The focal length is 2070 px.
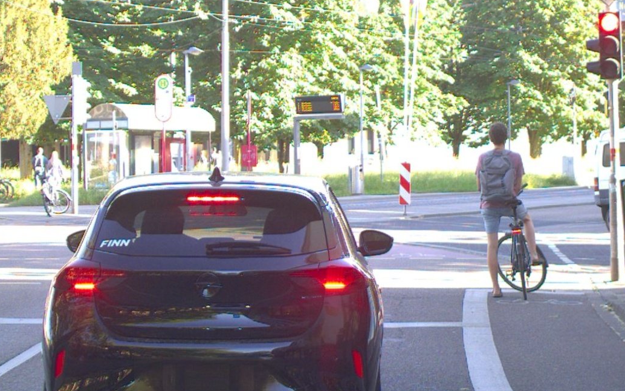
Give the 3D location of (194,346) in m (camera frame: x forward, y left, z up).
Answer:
(9.66, 0.55, -0.70)

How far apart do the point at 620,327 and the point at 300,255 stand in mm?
9165

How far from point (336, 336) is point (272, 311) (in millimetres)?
364

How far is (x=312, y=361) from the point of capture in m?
9.77

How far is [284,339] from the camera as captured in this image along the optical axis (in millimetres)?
9745

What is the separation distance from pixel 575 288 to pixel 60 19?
151 ft

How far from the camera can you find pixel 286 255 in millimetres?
9863

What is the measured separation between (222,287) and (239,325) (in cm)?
20

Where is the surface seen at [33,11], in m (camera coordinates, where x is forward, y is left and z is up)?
(68.05, 9.17, 5.98)

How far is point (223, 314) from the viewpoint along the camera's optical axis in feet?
32.1

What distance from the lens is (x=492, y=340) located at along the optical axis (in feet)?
56.7

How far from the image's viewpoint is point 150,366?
975 cm

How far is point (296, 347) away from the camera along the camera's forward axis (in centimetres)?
974

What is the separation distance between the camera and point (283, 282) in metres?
9.68

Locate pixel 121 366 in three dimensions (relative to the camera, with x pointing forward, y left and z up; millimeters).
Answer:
(9844, 906, -807)

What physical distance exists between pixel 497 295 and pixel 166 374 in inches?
519

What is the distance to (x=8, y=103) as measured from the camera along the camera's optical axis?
67583 millimetres

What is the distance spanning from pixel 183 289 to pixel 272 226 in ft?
1.72
